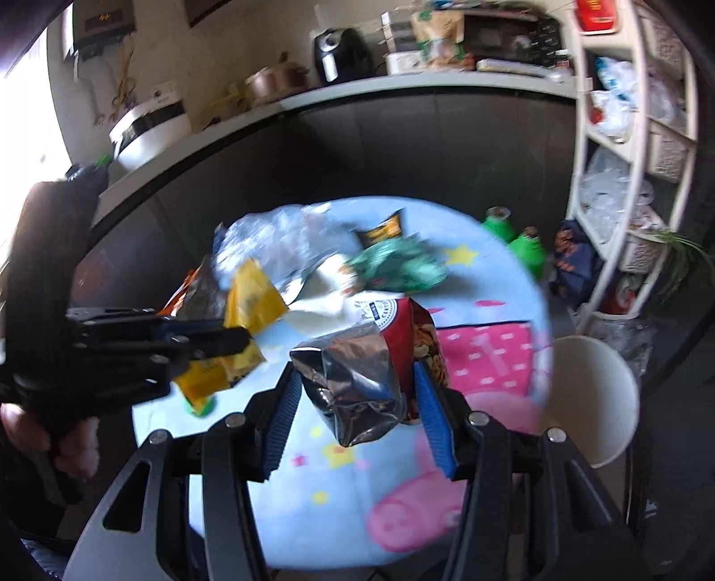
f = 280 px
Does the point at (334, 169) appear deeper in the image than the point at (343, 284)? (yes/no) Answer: Yes.
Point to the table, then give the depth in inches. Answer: (313, 492), 6.9 inches
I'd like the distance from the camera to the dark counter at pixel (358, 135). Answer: 37.4 inches.
